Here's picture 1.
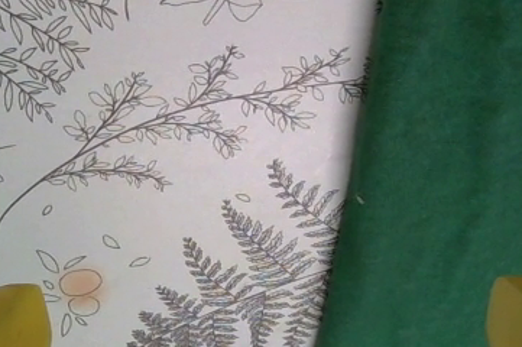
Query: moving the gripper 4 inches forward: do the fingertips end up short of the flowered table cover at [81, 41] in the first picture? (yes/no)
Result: no
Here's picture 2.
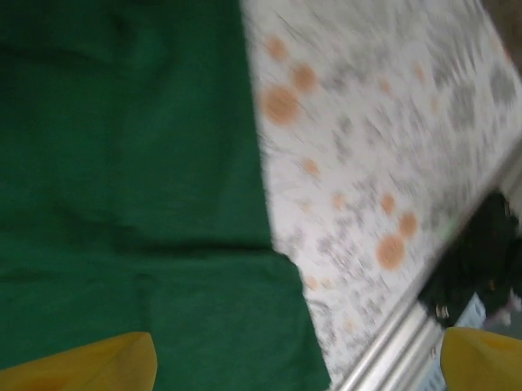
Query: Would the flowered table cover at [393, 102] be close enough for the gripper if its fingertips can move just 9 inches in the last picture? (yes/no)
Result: no
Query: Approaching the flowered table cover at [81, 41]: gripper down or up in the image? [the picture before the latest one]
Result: up
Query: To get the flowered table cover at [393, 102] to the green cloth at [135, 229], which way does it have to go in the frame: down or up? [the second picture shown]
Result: down
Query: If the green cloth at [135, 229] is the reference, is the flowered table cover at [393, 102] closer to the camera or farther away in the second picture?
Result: farther
